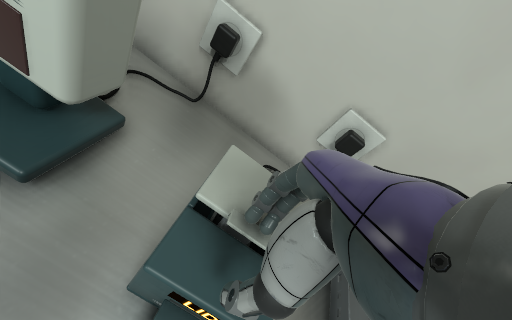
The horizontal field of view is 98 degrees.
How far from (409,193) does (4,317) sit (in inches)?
10.79

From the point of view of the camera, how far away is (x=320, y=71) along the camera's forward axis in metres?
0.36

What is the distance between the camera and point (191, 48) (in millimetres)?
400

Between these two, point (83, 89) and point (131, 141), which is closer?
point (83, 89)

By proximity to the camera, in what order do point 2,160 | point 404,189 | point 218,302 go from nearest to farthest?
point 404,189 < point 218,302 < point 2,160

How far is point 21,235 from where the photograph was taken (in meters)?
0.20

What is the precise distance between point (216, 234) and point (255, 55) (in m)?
0.30

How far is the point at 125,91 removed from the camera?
1.160ft

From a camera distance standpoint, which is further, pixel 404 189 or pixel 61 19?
pixel 61 19

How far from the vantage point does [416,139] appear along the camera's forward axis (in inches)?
14.62

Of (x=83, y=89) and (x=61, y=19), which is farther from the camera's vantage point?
(x=83, y=89)

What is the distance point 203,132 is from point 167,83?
0.12 metres

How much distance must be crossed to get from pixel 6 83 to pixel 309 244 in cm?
32.9

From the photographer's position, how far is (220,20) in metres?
0.35

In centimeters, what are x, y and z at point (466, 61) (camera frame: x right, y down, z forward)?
(28.1, -13.1, 29.6)

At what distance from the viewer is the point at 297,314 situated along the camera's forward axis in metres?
0.29

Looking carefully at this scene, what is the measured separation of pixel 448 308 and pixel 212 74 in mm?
437

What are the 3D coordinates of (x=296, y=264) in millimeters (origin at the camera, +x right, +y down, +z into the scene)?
(16, 40, 86)

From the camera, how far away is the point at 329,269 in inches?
3.29

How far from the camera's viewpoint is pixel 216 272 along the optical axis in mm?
190

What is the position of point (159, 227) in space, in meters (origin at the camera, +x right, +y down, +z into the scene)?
(-0.114, 0.080, 0.262)

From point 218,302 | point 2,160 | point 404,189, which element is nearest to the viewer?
point 404,189

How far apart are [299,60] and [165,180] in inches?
10.84
